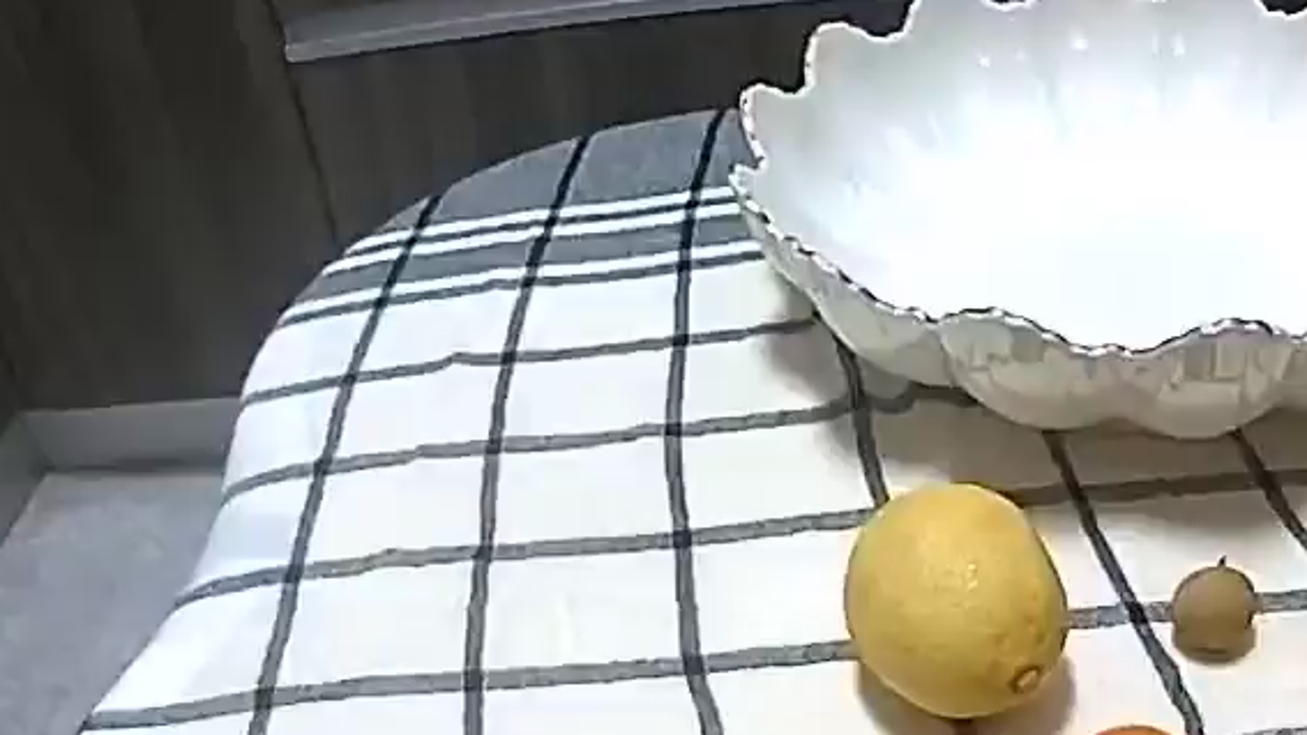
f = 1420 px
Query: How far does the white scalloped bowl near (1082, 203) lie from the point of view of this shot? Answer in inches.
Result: 21.6 inches
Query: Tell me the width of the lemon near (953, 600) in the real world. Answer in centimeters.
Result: 5.3 centimeters
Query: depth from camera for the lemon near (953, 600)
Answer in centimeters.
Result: 32.6 centimeters
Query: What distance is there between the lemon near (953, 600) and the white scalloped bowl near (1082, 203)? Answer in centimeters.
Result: 27.1 centimeters
